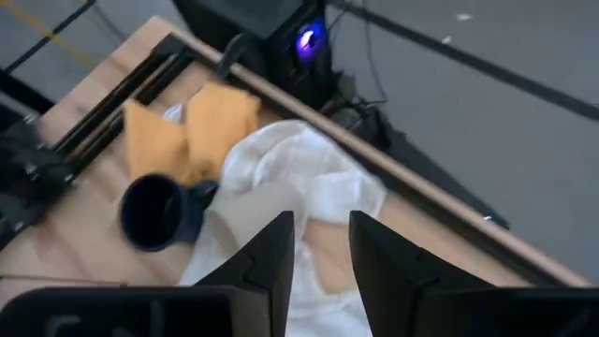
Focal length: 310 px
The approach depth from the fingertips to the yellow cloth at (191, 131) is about 0.374 m.
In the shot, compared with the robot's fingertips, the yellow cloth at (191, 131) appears higher.
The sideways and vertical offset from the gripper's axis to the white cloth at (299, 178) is 0.007 m left and 0.111 m down.
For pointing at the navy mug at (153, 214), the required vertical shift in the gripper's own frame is down.
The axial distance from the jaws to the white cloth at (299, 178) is 0.320 m.
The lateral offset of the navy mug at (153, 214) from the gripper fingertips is 0.214 m left.
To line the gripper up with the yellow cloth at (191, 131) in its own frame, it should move 0.177 m left and 0.054 m down.
